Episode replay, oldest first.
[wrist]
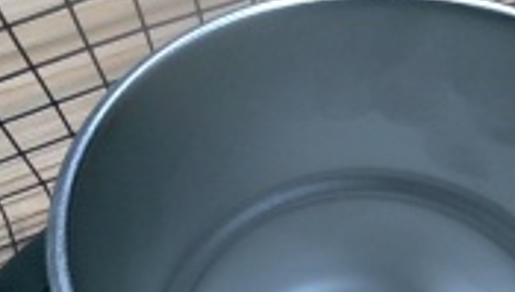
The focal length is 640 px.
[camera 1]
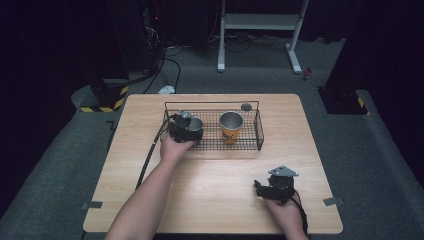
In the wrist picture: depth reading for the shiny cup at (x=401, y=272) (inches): 4.8
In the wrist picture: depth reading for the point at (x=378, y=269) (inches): 4.8
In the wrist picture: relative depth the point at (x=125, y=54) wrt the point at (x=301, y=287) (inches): 3.4
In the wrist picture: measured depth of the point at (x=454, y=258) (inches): 4.5
